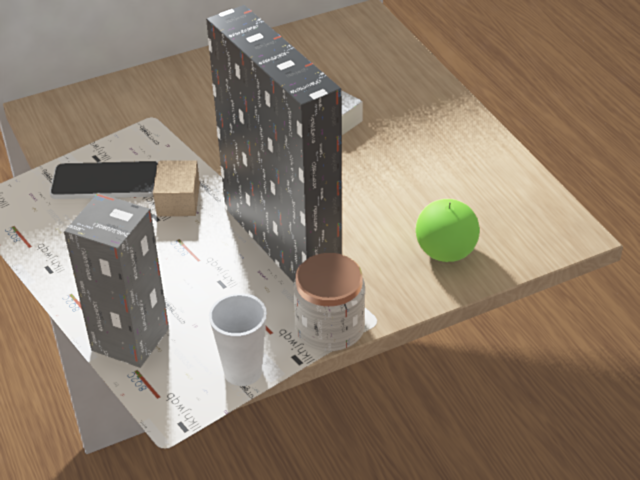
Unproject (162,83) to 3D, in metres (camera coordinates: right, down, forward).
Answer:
(-0.250, -0.248, 1.851)

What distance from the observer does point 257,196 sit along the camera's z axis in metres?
1.508

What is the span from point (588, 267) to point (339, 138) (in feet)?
1.382

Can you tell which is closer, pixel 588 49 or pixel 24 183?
pixel 24 183

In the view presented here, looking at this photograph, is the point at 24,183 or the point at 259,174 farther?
the point at 24,183

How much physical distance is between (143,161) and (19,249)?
229 mm

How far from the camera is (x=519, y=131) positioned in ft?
10.499

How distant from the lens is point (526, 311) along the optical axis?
2.711 meters

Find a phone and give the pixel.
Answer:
(104,179)

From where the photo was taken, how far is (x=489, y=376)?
2.572 m

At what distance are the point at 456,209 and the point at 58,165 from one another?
0.590 meters

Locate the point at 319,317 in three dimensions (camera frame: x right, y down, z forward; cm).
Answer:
(-0.1, 9.2, 139.0)

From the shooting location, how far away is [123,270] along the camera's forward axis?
4.293ft

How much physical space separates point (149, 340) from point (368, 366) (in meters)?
1.228

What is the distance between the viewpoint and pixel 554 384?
2.552m

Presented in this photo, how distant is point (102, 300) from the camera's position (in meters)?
1.360

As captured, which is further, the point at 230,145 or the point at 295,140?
the point at 230,145

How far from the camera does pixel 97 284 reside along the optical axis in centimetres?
134.3
